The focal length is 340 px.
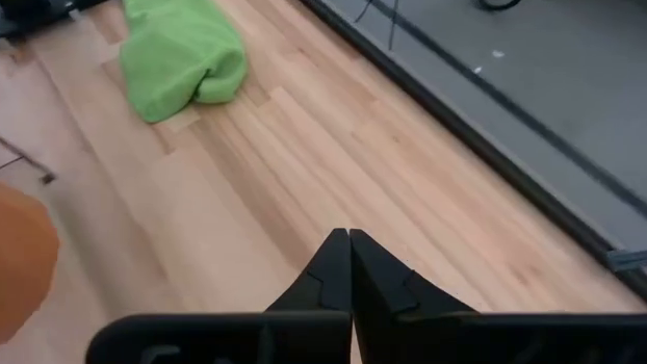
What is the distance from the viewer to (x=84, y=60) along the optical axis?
49.9 centimetres

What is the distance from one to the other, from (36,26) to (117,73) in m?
0.159

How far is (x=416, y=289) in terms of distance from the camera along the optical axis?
6.6cm

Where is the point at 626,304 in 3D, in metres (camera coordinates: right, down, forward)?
(0.334, 0.134, 0.369)

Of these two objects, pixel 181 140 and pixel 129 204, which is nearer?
pixel 129 204

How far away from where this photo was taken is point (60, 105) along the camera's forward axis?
1.512ft

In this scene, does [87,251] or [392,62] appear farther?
[392,62]

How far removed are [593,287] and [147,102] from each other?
1.931 ft

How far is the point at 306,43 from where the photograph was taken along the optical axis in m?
0.534

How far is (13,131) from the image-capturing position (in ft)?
1.440

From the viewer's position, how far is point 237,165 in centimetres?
42.8

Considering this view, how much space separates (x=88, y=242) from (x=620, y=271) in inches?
23.57

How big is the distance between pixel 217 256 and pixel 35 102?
35.2 cm

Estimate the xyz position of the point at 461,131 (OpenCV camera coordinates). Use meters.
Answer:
(0.185, -0.068, 0.454)

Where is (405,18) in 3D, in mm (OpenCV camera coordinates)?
(459, -922, 1898)

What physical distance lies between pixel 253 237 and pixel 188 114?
20.2 cm

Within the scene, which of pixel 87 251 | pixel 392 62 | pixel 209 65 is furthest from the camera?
pixel 392 62

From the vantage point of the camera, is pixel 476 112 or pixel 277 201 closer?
pixel 277 201

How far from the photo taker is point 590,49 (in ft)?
6.035

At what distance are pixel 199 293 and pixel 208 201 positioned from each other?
4.24 inches

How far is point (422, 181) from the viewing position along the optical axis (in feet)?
1.407

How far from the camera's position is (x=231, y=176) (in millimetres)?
421

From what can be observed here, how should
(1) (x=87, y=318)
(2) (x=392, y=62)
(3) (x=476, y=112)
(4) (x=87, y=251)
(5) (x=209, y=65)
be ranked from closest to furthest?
(1) (x=87, y=318) < (4) (x=87, y=251) < (5) (x=209, y=65) < (2) (x=392, y=62) < (3) (x=476, y=112)
